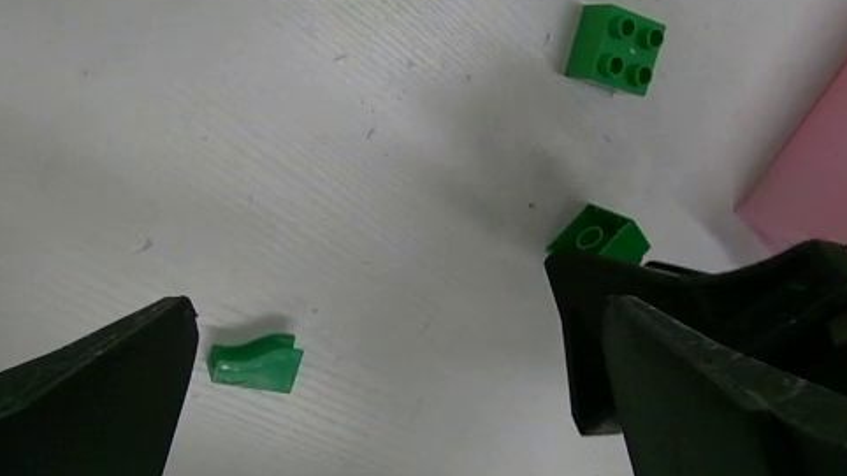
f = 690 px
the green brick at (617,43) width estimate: 1.4 inches
